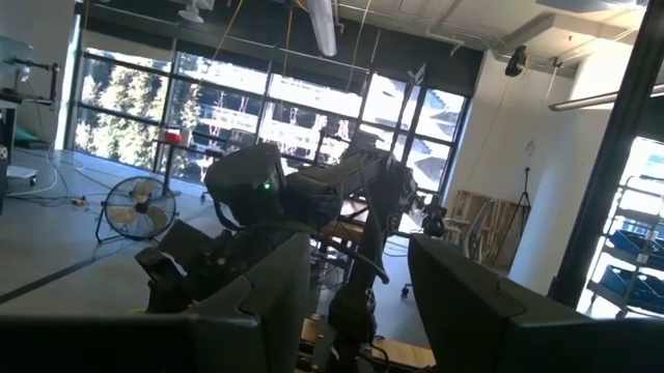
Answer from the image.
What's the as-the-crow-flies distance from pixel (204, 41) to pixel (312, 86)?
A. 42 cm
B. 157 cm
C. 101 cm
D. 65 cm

B.

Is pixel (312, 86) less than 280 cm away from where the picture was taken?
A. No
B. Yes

A.

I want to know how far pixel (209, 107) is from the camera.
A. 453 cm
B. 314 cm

A.

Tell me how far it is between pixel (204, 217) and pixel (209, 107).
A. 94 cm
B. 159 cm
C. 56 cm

B.

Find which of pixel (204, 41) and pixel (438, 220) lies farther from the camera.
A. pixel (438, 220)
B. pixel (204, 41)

B.

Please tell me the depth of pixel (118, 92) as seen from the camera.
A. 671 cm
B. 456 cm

B.

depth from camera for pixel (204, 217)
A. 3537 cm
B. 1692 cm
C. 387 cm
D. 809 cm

C.

